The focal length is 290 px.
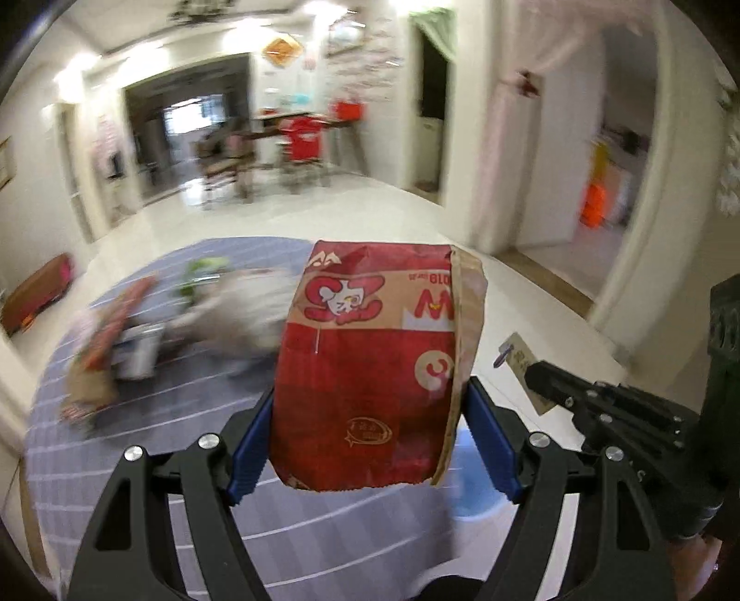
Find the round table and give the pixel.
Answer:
(73, 493)

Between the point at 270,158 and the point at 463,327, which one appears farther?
the point at 270,158

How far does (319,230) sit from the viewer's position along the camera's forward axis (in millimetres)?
1980

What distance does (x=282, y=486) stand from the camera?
151 mm

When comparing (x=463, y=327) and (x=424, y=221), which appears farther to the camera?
(x=424, y=221)

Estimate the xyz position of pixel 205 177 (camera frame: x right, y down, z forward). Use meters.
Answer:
(-1.730, -1.348, 2.307)

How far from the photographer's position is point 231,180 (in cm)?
262.7

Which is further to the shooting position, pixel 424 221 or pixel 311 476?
pixel 424 221

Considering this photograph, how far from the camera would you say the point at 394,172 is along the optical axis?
2679mm

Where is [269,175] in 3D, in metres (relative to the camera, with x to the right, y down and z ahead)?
(-1.371, -1.747, 3.265)

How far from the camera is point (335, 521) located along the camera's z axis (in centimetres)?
13.5

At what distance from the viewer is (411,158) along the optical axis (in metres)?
2.54

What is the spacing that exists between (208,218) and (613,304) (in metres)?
3.15

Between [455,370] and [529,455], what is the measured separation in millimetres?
44

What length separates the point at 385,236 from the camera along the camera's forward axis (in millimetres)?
1903

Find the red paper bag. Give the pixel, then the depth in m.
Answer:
(370, 379), 0.106 m

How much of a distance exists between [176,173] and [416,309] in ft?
17.10

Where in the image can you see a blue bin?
(472, 499)

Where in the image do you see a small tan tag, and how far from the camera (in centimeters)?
(521, 354), 17.8 centimeters

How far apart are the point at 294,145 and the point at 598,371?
2.90 metres

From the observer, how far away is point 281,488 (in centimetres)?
15.0
